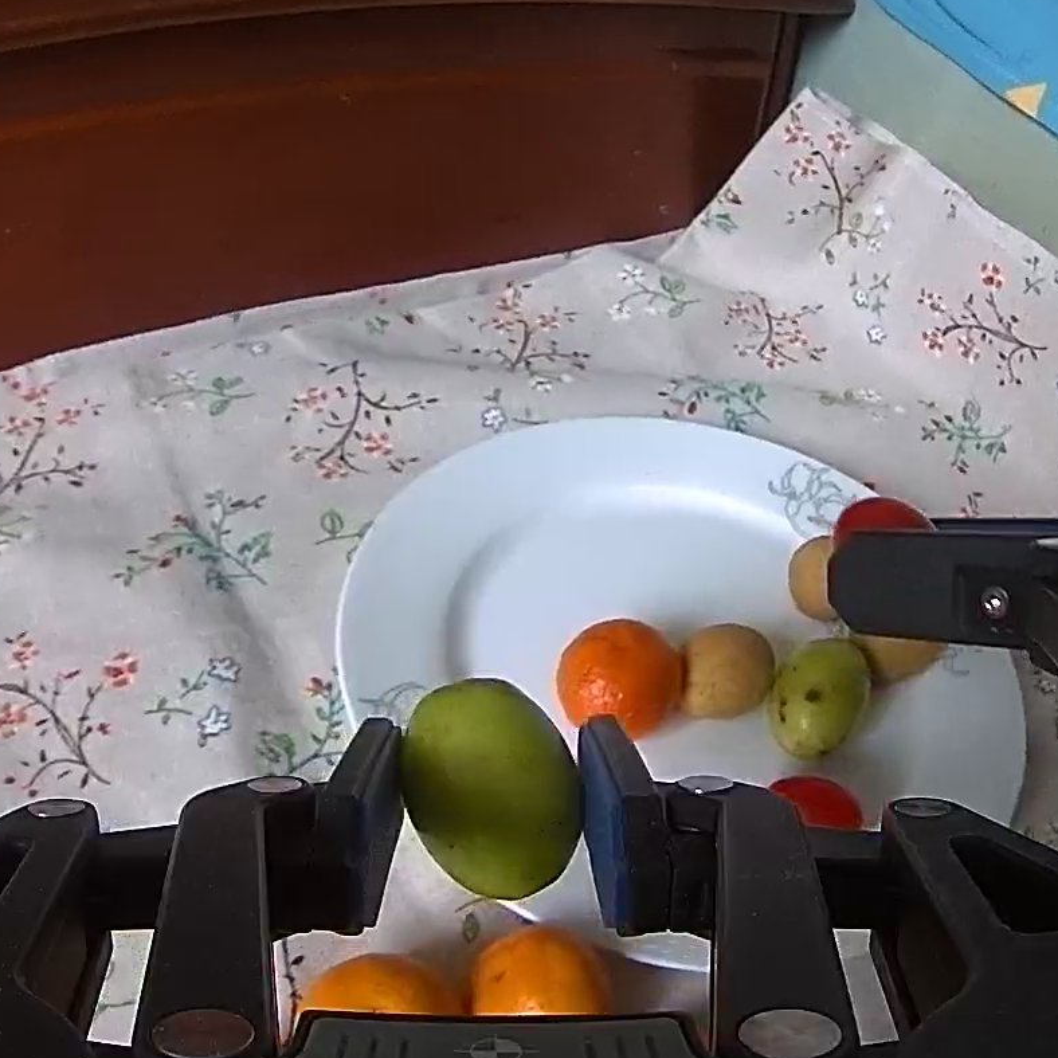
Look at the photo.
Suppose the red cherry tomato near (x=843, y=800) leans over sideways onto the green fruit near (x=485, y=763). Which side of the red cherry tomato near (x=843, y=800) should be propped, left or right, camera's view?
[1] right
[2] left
[2] left

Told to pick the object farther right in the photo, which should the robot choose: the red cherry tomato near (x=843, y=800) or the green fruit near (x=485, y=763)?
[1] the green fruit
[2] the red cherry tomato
[2] the red cherry tomato

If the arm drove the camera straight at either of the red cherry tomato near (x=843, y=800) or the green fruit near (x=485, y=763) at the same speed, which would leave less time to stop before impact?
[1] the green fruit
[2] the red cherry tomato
[1] the green fruit

